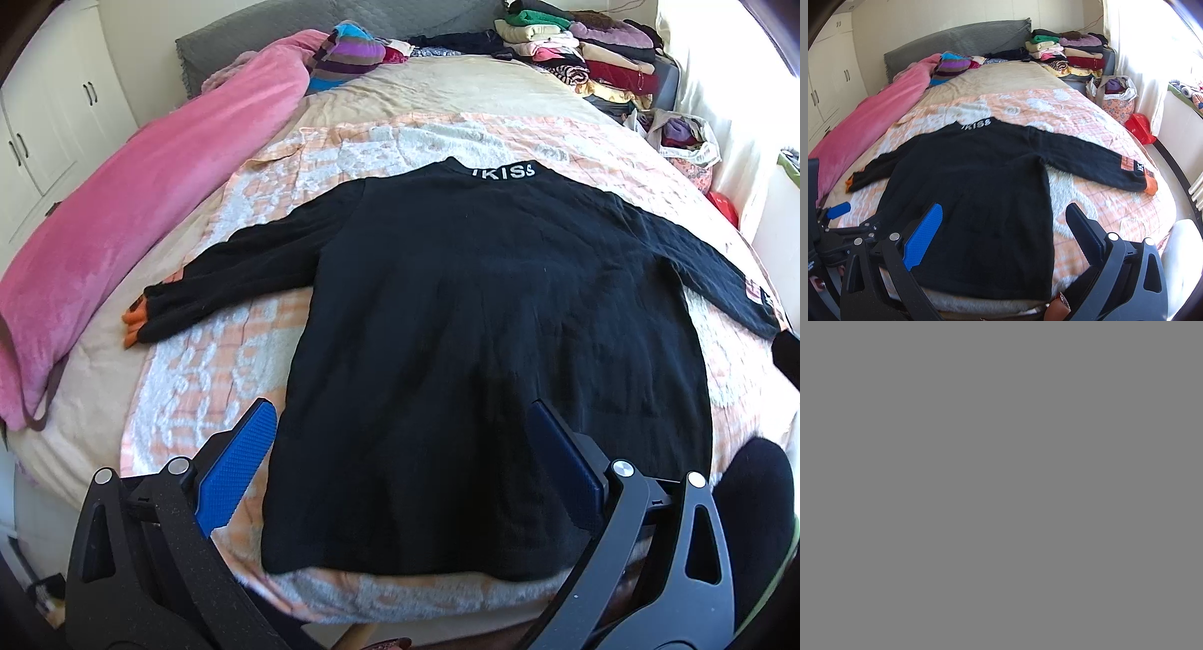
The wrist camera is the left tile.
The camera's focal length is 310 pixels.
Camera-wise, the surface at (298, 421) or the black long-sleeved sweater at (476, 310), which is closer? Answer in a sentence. Of the surface at (298, 421) and the black long-sleeved sweater at (476, 310), the lower depth value goes to the surface at (298, 421).
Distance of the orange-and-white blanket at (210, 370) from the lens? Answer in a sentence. The camera is separated from the orange-and-white blanket at (210, 370) by 26 cm.
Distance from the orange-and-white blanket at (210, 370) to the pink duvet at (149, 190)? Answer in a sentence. The estimated distance from the orange-and-white blanket at (210, 370) to the pink duvet at (149, 190) is 40 cm.
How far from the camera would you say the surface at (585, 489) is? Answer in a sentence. The camera depth at the surface at (585, 489) is 6 cm.
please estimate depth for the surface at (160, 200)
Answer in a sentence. The photo places the surface at (160, 200) at a depth of 40 cm.
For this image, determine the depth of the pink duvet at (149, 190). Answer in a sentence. The pink duvet at (149, 190) is at a depth of 38 cm.
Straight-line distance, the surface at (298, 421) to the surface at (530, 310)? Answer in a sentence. The distance separating the surface at (298, 421) and the surface at (530, 310) is roughly 21 cm.
